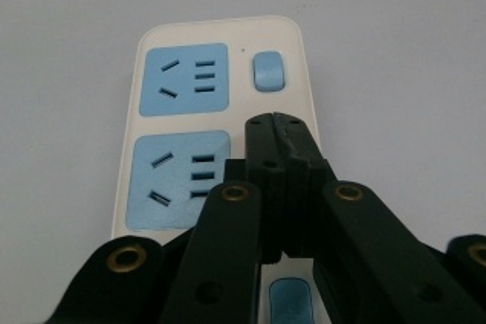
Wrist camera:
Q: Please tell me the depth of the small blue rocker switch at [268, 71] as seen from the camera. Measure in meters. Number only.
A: 0.129
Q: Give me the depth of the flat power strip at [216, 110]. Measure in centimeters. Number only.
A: 12.3
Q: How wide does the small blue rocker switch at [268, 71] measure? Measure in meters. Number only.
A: 0.011
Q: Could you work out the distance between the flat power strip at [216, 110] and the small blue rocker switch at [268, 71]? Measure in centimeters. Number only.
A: 2.6
